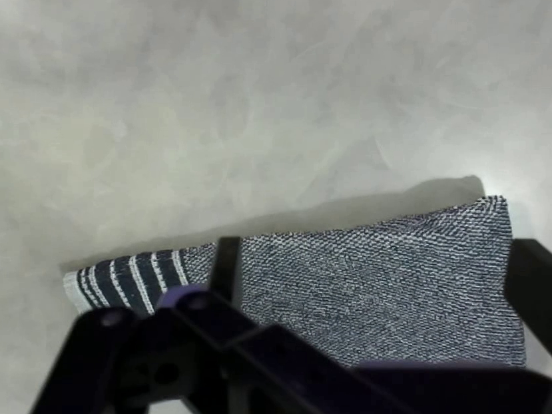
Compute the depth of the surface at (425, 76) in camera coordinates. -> 14.9 in
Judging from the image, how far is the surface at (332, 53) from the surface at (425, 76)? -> 2.9 in
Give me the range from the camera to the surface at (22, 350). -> 18.8 in
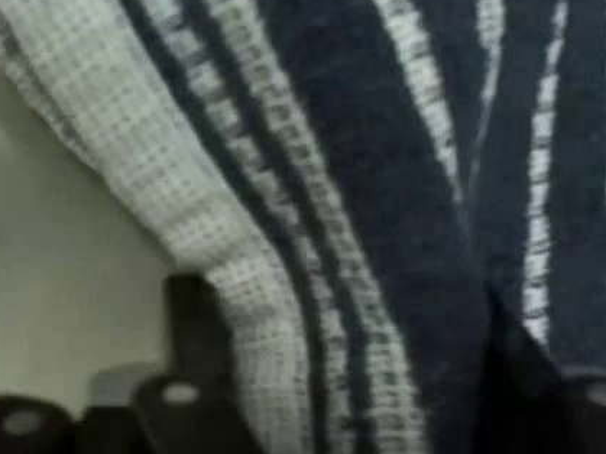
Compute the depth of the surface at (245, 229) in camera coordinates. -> 5.4 in
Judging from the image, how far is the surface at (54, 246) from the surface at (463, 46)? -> 2.6 in
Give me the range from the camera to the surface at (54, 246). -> 6.3 in
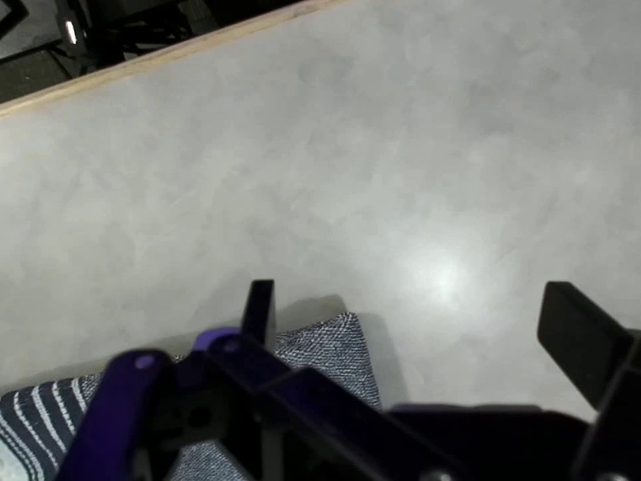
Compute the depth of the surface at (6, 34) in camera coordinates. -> 18.2 in
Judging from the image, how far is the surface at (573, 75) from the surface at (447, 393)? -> 12.9 in
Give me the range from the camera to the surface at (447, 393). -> 19.9 in
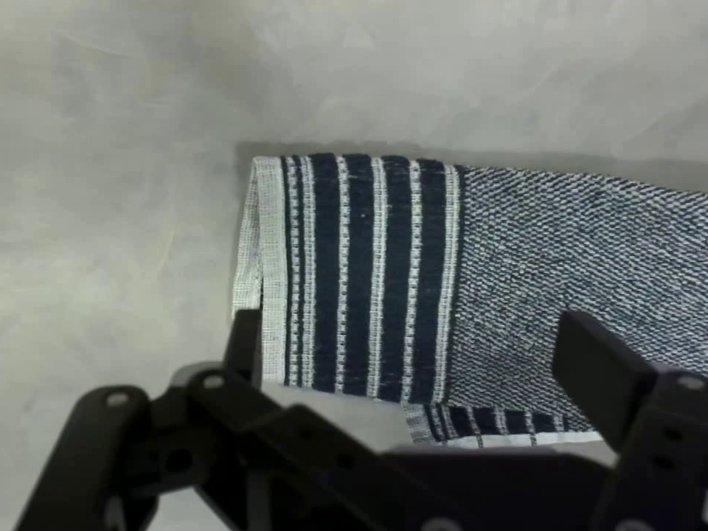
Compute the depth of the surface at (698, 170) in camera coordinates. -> 13.5 in
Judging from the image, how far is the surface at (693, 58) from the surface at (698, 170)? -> 2.6 in
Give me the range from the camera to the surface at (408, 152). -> 12.4 in
